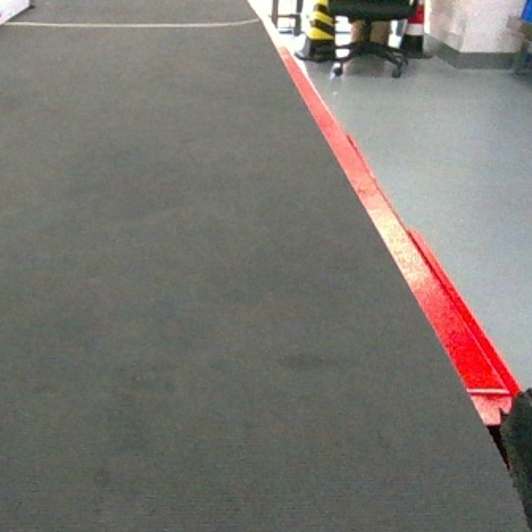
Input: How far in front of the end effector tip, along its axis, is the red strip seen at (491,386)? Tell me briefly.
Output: Looks like 25.6 centimeters.
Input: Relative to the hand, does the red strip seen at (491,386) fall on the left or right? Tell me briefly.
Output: Easy: right.
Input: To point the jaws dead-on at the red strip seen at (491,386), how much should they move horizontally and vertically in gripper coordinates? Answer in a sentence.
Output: Move 19.5 centimeters right and 21.6 centimeters down.
